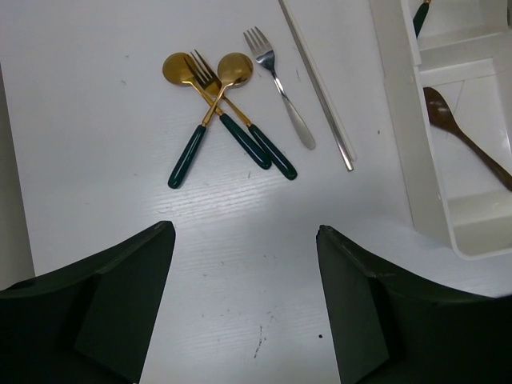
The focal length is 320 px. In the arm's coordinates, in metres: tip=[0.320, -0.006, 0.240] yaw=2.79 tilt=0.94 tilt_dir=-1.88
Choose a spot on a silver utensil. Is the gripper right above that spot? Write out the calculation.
Silver utensil: pixel (312, 74)
Spot straight below the gripper: (261, 219)
Offset right in the image ≈ 0.060 m
Offset up in the image ≈ 0.174 m
Image right, in the arm's axes = (cos(yaw), sin(yaw)) = (cos(2.79), sin(2.79)) = (-0.939, 0.344)
Image up, in the arm's axes = (-sin(yaw), cos(yaw)) = (-0.344, -0.939)
Move = offset right · image right + offset up · image up = 0.060 · (-0.939, 0.344) + 0.174 · (-0.344, -0.939) = (-0.116, -0.143) m
Goal = tip + move = (0.320, -0.006) + (-0.116, -0.143) = (0.204, -0.149) m
Distance to move = √((-0.116)² + (-0.143)²) = 0.184 m
Lined up (within 0.02 m)? 0.184 ≥ 0.02, so no
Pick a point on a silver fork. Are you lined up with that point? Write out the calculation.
Silver fork: pixel (260, 46)
Spot straight below the gripper: (261, 219)
Offset right in the image ≈ -0.003 m
Offset up in the image ≈ 0.208 m
Image right, in the arm's axes = (cos(yaw), sin(yaw)) = (cos(2.79), sin(2.79)) = (-0.939, 0.344)
Image up, in the arm's axes = (-sin(yaw), cos(yaw)) = (-0.344, -0.939)
Move = offset right · image right + offset up · image up = -0.003 · (-0.939, 0.344) + 0.208 · (-0.344, -0.939) = (-0.069, -0.196) m
Goal = tip + move = (0.320, -0.006) + (-0.069, -0.196) = (0.251, -0.202) m
Distance to move = √((-0.069)² + (-0.196)²) = 0.208 m
Lined up (within 0.02 m)? 0.208 ≥ 0.02, so no
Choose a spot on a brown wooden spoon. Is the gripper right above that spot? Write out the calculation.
Brown wooden spoon: pixel (442, 118)
Spot straight below the gripper: (261, 219)
Offset right in the image ≈ 0.205 m
Offset up in the image ≈ 0.118 m
Image right, in the arm's axes = (cos(yaw), sin(yaw)) = (cos(2.79), sin(2.79)) = (-0.939, 0.344)
Image up, in the arm's axes = (-sin(yaw), cos(yaw)) = (-0.344, -0.939)
Move = offset right · image right + offset up · image up = 0.205 · (-0.939, 0.344) + 0.118 · (-0.344, -0.939) = (-0.233, -0.040) m
Goal = tip + move = (0.320, -0.006) + (-0.233, -0.040) = (0.087, -0.046) m
Distance to move = √((-0.233)² + (-0.040)²) = 0.236 m
Lined up (within 0.02 m)? 0.236 ≥ 0.02, so no
